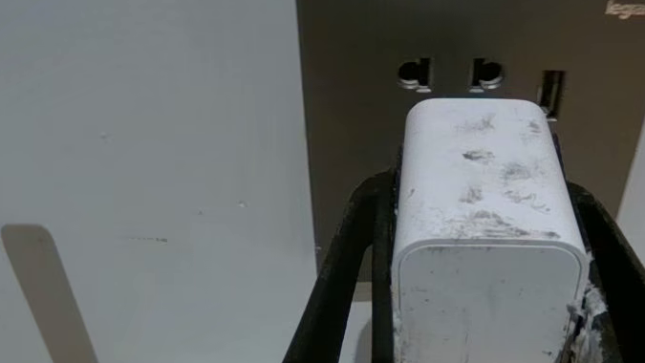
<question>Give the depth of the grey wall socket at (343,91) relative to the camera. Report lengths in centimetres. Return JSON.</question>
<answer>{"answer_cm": 15}</answer>
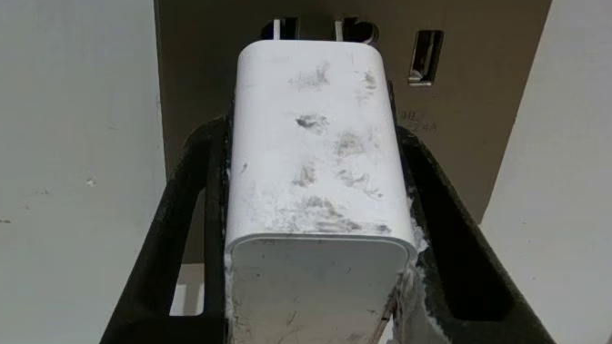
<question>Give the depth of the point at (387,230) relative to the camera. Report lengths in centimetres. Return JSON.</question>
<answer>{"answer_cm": 9}</answer>
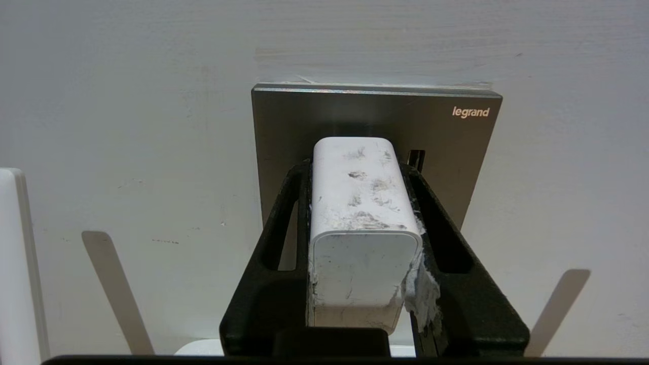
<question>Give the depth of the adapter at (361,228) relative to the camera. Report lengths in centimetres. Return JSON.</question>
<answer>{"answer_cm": 8}</answer>
